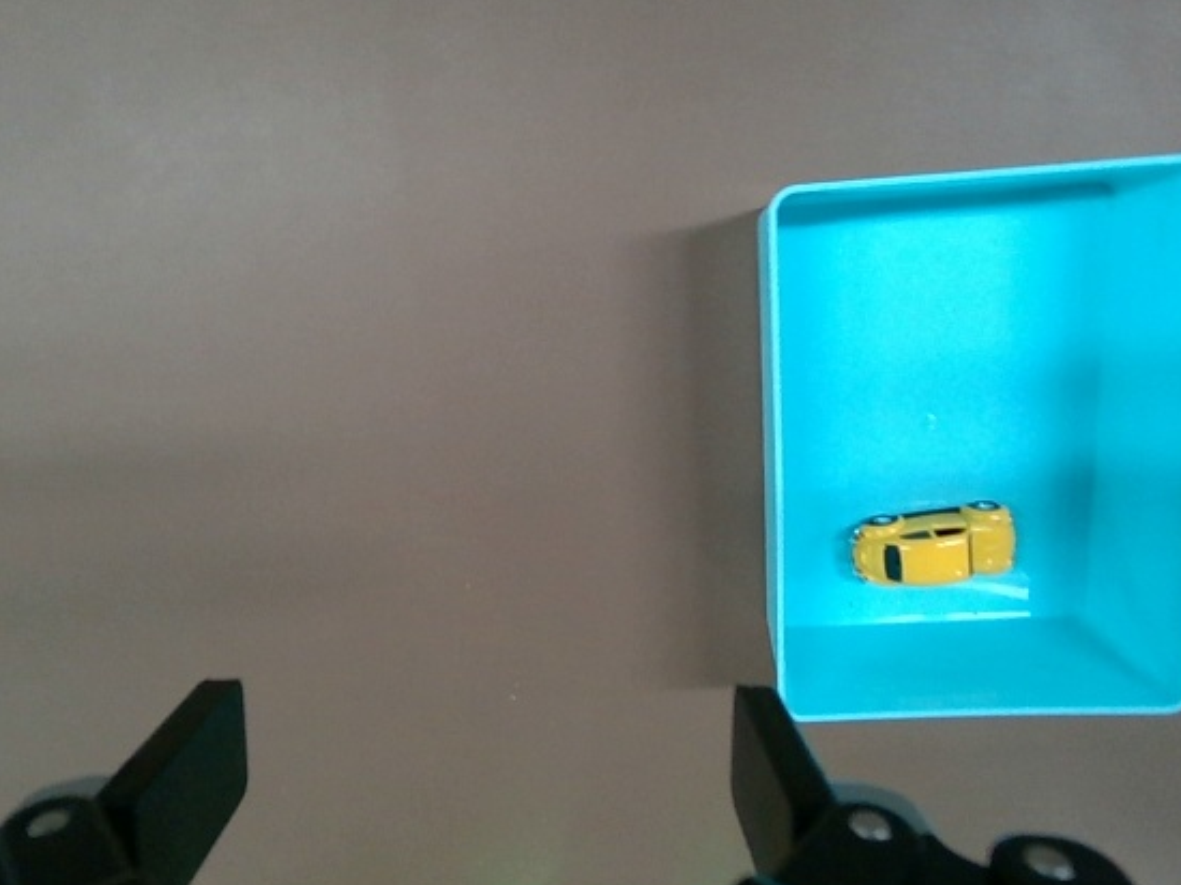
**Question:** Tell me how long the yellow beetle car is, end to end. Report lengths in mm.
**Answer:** Approximately 105 mm.

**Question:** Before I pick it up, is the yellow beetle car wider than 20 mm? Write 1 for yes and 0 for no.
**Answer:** 1

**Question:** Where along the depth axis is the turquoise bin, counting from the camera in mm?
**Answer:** Approximately 542 mm.

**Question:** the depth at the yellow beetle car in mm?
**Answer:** Approximately 541 mm.

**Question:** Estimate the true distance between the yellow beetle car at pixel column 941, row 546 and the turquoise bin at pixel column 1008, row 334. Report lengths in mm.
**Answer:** Approximately 146 mm.

